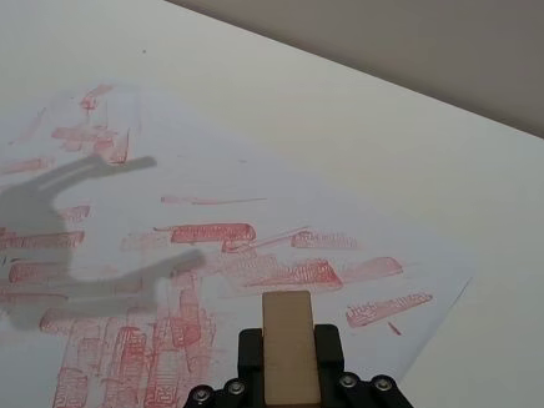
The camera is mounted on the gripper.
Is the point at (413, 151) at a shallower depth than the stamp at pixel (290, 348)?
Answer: No.
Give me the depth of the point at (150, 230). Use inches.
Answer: Its depth is about 9.8 in.
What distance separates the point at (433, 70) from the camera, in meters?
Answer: Around 0.363 m.
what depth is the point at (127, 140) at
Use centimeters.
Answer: Depth: 30.7 cm.
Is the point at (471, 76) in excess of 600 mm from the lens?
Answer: No.
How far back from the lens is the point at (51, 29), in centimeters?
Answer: It's roughly 42.8 cm from the lens.
